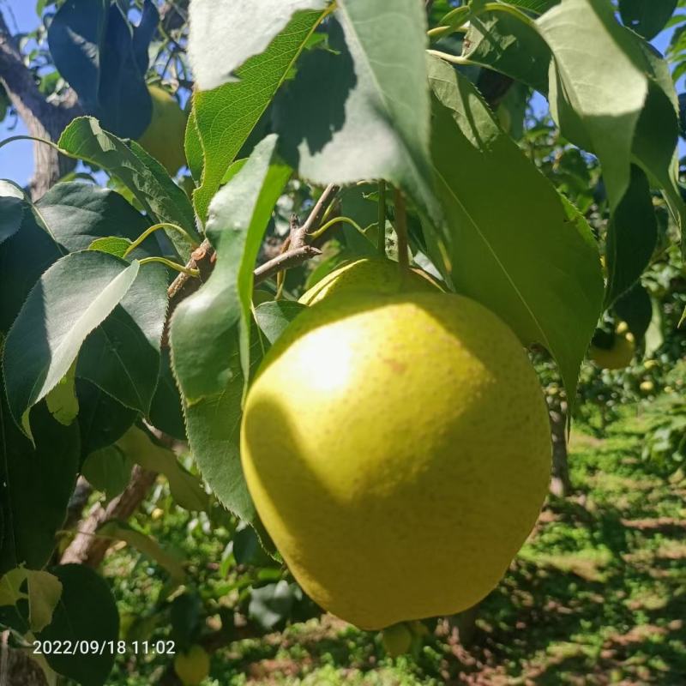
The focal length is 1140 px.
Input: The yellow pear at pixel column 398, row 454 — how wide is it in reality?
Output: 8.2 centimetres
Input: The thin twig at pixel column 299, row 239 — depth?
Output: 39.0 centimetres
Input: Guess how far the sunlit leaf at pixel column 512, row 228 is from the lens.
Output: 32.8 centimetres
